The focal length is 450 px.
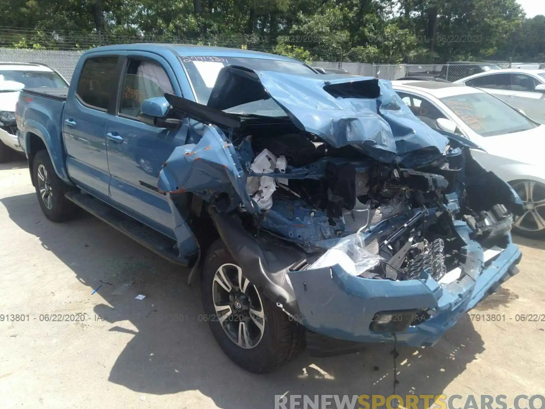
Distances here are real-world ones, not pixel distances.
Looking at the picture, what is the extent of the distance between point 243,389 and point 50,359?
1439 mm

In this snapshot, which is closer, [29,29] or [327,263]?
[327,263]

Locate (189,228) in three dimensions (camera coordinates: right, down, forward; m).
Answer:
(-0.62, 0.18, 3.38)

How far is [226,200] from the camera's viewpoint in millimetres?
3052

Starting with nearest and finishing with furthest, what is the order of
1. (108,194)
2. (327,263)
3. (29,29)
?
1. (327,263)
2. (108,194)
3. (29,29)

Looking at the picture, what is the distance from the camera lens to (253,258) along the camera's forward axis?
2637mm

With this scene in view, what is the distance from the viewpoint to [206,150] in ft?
8.86

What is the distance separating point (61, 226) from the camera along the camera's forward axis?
5.72m

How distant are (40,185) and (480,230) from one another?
5160mm

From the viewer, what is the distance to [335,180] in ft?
9.46

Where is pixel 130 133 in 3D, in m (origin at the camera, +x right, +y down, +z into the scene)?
(-1.19, -0.59, 3.82)

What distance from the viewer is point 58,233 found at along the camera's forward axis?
5.52 metres

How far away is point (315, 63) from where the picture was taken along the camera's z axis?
22.1 meters

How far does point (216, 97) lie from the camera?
321 cm

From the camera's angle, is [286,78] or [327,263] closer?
[327,263]

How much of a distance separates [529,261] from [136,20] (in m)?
22.5

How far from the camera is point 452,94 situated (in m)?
5.92

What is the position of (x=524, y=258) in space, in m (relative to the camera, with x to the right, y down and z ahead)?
(2.65, 0.57, 4.72)

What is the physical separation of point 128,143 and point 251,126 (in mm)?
1248

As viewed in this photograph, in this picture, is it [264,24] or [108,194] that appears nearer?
[108,194]

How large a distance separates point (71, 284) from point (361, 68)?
71.3 feet

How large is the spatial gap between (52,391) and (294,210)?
195 cm

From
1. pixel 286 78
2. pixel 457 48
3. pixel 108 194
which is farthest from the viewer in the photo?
pixel 457 48
